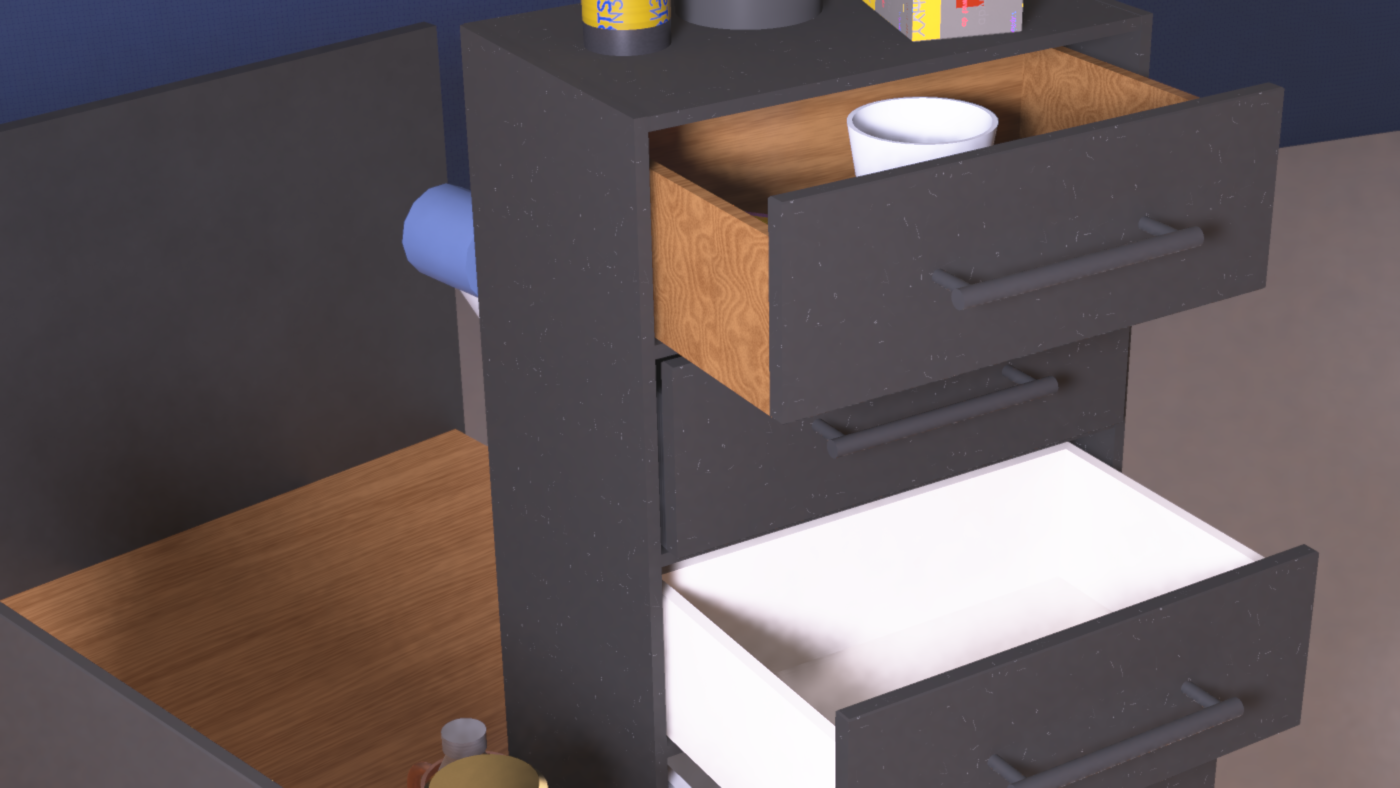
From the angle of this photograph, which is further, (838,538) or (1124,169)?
(838,538)

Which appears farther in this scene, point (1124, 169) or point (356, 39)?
point (356, 39)

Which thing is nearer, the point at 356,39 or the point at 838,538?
the point at 838,538

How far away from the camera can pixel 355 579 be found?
2047 mm

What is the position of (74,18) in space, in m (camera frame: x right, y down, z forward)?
(-1.233, -0.740, 4.450)

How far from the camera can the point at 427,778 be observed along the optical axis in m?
1.625

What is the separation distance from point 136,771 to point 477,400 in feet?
10.757

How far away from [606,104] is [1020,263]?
0.757ft

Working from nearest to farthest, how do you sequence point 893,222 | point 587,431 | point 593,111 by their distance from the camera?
point 893,222 → point 593,111 → point 587,431

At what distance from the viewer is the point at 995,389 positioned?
134.3 cm

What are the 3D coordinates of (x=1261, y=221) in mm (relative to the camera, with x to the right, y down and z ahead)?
(310, -95, 1248)

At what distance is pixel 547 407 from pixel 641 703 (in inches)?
7.21

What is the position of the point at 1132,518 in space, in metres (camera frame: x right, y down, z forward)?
(0.270, 0.078, 1.409)

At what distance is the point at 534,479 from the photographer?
1.385m

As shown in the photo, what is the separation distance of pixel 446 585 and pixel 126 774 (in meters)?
0.973

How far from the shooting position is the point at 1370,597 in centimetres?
359.6

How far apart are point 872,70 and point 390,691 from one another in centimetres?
85.1

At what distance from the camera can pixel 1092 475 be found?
1434mm

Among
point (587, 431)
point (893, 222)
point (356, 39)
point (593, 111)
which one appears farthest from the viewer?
point (356, 39)

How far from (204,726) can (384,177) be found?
23.18 inches

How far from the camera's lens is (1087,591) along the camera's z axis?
1469 mm

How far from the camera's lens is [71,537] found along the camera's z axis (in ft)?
6.742

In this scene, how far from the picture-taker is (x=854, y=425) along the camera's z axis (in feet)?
4.252
